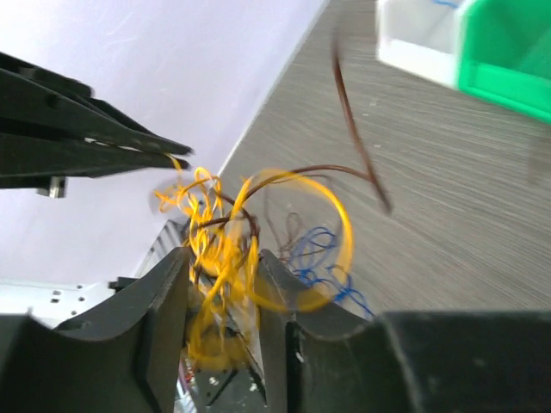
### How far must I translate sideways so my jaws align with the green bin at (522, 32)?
25.1 centimeters right, more or less.

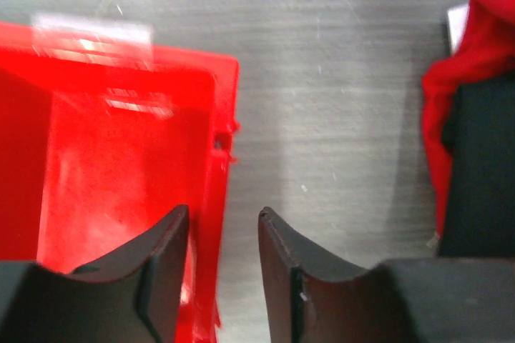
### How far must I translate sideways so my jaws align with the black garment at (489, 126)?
15.3 centimeters right, more or less.

